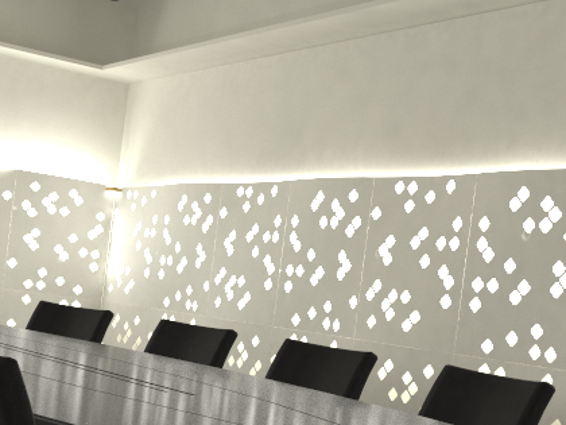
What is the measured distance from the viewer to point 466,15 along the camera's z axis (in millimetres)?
4610

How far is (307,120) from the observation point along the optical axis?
17.8 feet

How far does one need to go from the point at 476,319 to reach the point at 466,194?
460mm

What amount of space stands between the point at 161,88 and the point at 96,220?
822 mm

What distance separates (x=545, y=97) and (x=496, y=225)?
47cm

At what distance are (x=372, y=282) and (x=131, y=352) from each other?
4.87 ft

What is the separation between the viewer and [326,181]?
5.06 meters

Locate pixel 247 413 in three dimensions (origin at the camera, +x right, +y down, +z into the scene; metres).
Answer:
(-0.06, 0.34, 2.02)

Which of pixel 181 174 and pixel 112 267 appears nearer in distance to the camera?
pixel 181 174

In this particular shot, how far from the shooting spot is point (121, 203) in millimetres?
6740

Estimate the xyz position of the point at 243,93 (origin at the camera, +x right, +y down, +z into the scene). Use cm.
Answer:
(-20, -57, 592)

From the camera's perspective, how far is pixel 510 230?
13.6 feet

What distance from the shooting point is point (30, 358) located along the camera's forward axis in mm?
2700

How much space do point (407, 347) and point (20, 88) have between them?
3.14 meters

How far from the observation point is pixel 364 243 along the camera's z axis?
4815 millimetres

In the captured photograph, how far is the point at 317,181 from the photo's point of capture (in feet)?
16.8

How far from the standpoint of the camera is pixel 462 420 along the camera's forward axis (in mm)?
2775

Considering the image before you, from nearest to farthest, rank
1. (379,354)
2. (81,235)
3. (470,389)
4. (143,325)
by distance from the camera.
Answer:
1. (470,389)
2. (379,354)
3. (143,325)
4. (81,235)

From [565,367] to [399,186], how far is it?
3.96ft

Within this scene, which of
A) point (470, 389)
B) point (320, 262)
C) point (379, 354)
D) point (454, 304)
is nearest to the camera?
point (470, 389)

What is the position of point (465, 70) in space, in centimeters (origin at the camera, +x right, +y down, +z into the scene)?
(68, -53, 458)

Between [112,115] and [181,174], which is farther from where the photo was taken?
[112,115]

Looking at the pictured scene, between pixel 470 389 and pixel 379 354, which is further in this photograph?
pixel 379 354
